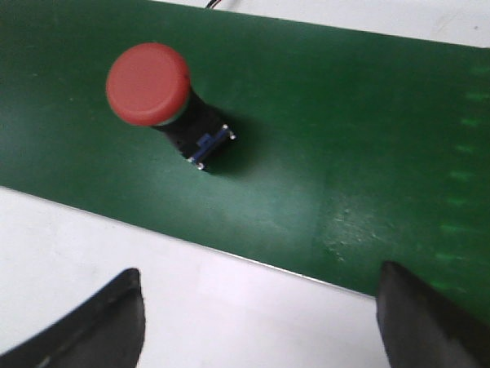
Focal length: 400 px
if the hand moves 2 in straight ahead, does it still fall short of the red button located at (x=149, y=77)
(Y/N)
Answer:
Y
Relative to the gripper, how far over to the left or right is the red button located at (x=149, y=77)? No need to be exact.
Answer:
left 2 in
